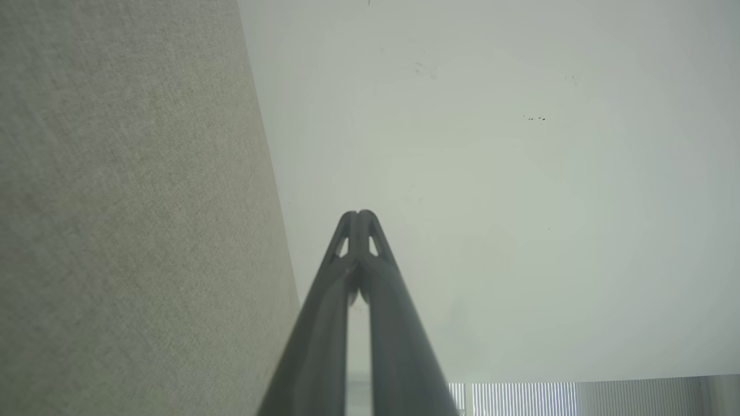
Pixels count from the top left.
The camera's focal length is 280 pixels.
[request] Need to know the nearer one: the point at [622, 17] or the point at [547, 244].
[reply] The point at [622, 17] is the nearer one.
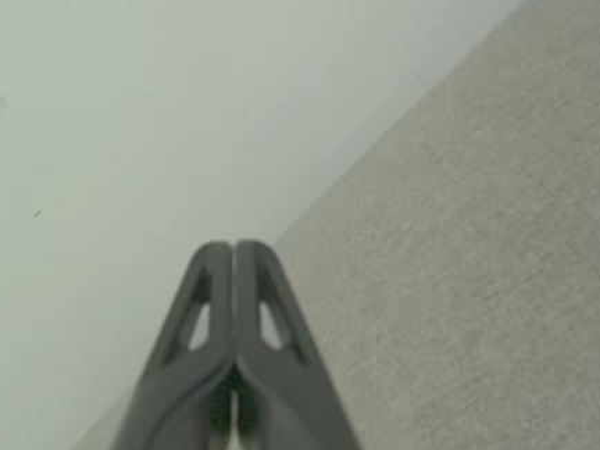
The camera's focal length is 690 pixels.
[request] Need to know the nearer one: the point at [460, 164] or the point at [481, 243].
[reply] The point at [481, 243] is the nearer one.
